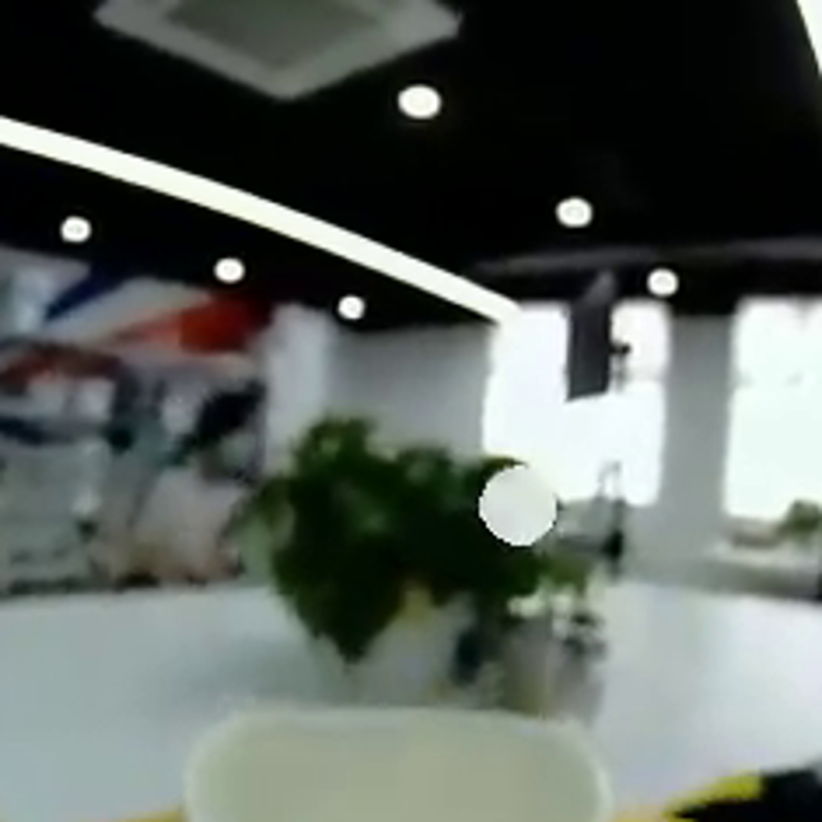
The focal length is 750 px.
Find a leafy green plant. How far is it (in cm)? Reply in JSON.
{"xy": [372, 533], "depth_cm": 70.5}
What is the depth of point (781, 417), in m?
4.938
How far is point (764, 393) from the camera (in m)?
5.015
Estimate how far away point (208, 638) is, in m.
1.018
